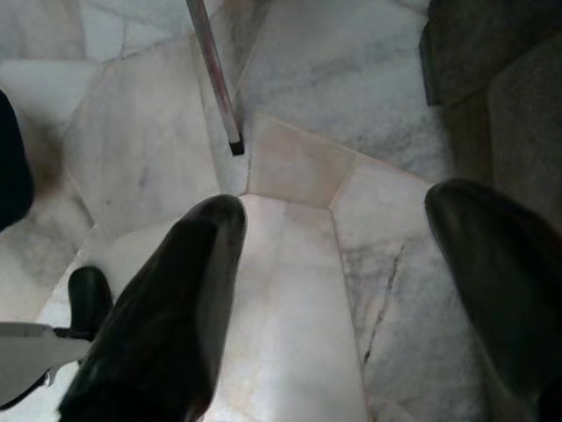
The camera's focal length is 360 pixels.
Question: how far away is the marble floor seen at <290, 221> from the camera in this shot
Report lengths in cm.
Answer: Roughly 64.3 cm.

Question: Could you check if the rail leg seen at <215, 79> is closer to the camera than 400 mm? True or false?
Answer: False.

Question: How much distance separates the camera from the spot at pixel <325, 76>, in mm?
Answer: Roughly 649 mm.

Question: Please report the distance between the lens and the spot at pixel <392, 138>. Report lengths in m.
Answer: Roughly 0.647 m.

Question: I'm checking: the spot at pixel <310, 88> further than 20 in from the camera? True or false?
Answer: True.

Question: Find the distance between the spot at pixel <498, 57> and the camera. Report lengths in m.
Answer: Roughly 0.416 m.

